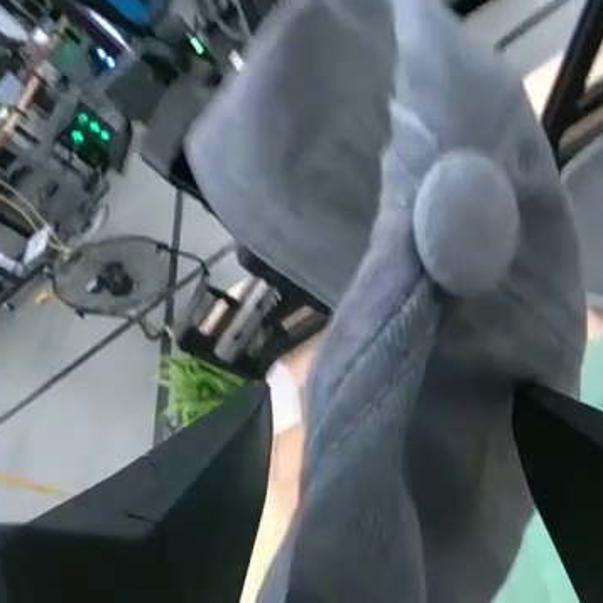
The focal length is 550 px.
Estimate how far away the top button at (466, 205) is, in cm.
8.7
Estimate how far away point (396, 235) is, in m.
0.09
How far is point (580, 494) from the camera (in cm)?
8.2
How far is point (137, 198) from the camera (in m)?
4.08
